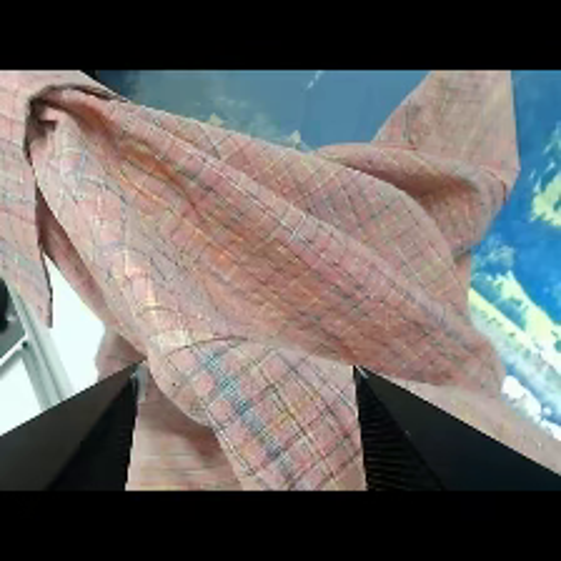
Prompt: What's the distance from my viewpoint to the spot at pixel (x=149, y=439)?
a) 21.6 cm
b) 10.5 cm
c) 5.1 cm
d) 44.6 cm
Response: d

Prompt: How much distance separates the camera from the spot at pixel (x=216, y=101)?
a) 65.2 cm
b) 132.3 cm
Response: a

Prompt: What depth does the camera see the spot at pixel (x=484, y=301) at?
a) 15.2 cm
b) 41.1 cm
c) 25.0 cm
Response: b

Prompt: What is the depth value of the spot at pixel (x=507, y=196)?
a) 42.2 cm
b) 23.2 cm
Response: a

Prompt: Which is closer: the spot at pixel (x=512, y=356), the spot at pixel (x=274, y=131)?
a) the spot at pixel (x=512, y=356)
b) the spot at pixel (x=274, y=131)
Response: a

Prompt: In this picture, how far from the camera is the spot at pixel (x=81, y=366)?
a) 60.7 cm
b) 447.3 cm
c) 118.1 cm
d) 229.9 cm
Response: a

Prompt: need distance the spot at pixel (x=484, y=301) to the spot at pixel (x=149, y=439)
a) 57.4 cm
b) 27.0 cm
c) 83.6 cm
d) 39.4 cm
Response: b

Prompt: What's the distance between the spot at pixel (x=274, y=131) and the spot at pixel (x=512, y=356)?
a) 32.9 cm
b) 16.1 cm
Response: a

